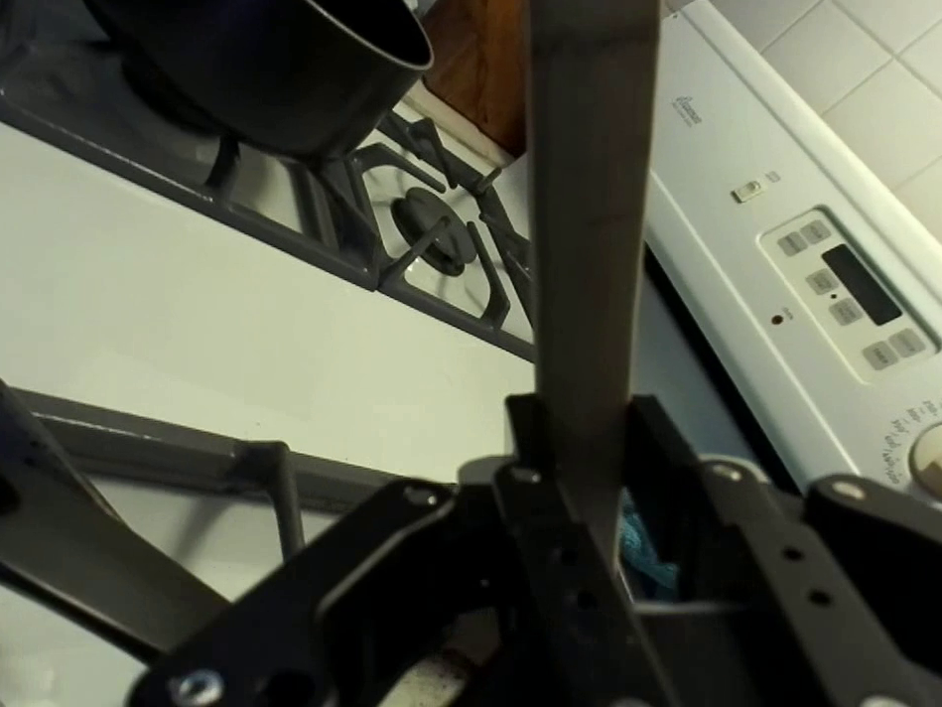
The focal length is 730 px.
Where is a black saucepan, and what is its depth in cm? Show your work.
Pixel: (280, 68)
Edge pixels: (130, 76), (419, 76)
Apparent span = 419 - 130 = 289 px
Actual span: about 14.5 cm
Distance = focal length * actual span / apparent span = 730 * 14.5 / 289 = 36.6 cm
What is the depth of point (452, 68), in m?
0.751
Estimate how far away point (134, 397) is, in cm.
27.6
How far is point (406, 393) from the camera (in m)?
0.411
